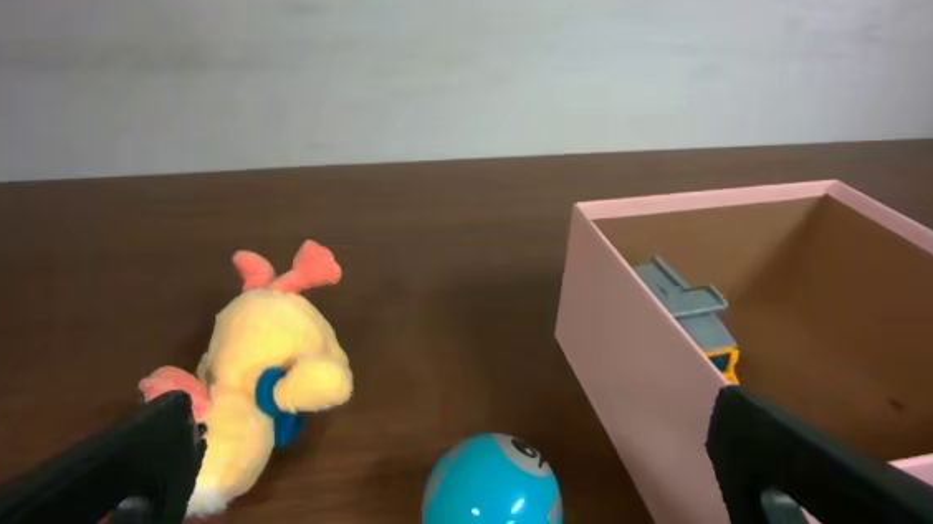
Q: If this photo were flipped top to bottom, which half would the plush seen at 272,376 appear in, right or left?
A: left
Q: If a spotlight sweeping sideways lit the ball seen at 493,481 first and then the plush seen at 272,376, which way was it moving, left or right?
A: left
